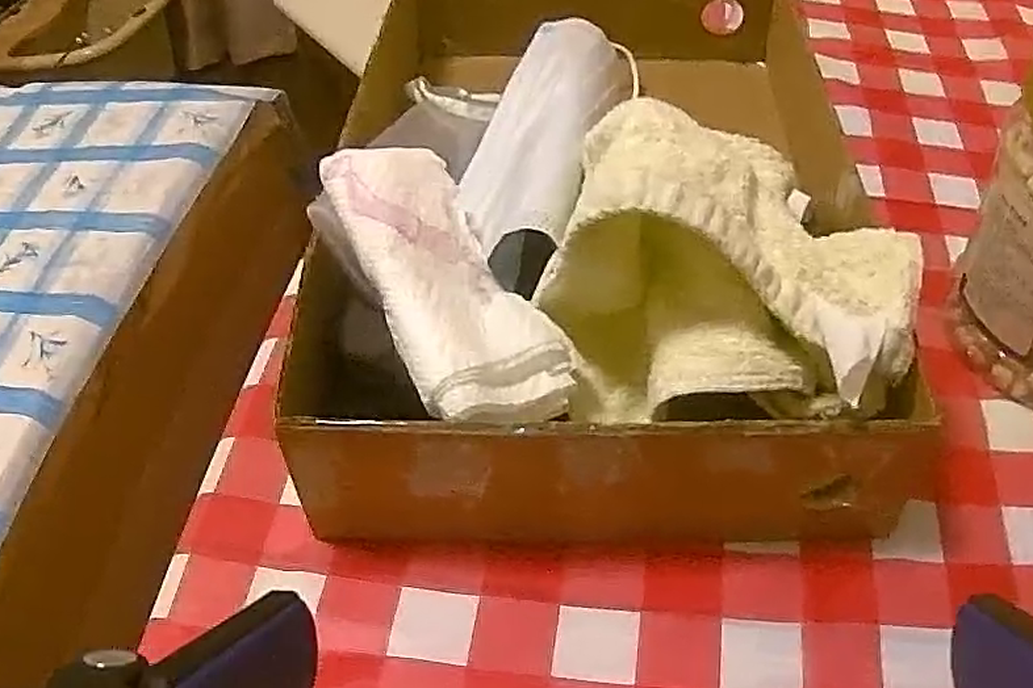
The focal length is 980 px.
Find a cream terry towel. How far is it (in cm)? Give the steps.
Position in the image: (686, 282)
Opposite edges: (564, 242), (914, 354)
Size in the image = sqrt((914 - 564)^2 + (354 - 242)^2) = 367 px
True size ≈ 12.0 cm
Distance = focal length * true size / size in the image = 980 * 12.0 / 367 = 32.0 cm
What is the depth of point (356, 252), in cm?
32.7
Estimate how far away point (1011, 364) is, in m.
0.395
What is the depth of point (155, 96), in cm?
104.3
